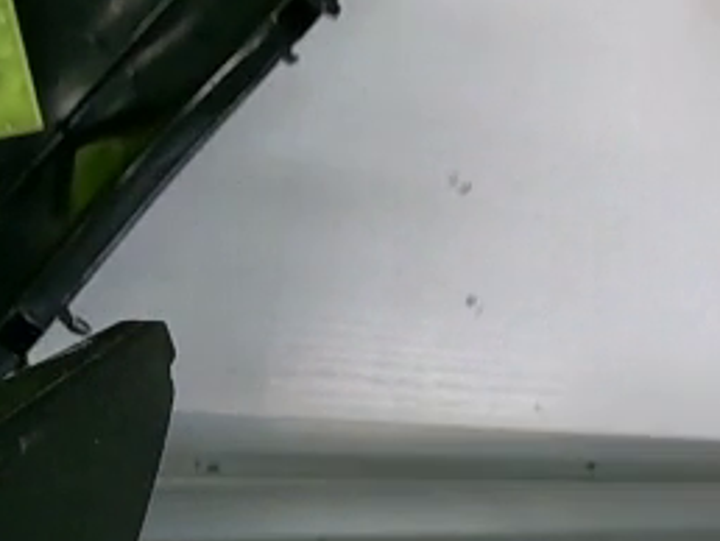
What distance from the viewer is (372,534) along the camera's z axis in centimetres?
39.1

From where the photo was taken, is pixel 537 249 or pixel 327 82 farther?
pixel 537 249

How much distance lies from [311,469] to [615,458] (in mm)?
119

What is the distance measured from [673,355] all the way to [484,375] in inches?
3.12

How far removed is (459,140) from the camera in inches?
13.61

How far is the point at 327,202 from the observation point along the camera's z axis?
1.108ft

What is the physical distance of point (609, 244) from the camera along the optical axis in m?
0.377

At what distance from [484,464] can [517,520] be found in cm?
3.2

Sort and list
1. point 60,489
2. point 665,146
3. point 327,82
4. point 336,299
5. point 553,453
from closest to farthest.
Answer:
point 60,489 < point 327,82 < point 336,299 < point 665,146 < point 553,453

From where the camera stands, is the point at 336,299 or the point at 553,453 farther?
the point at 553,453

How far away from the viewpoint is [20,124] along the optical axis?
10.91 inches

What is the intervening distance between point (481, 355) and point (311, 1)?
0.170 m

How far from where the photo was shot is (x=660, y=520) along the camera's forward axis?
0.434 m

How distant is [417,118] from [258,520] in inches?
5.66

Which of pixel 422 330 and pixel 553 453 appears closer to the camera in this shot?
pixel 422 330

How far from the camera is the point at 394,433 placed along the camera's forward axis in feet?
1.222

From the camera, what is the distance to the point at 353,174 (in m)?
0.337

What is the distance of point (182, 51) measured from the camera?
27.9cm

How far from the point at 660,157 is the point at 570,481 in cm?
12.7

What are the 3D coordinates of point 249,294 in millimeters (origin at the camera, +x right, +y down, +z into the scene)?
(-32, 7, 338)

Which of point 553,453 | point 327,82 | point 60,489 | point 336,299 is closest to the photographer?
point 60,489

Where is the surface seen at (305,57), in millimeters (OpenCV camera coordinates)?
(-15, -62, 322)

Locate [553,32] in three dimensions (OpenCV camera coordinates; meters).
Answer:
(0.062, -0.077, 0.346)
